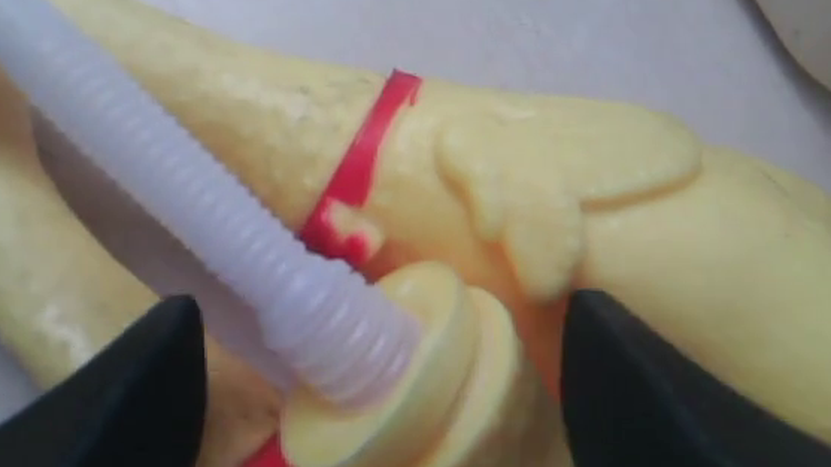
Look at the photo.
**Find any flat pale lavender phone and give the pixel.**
no flat pale lavender phone in this image

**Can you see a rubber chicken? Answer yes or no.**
yes

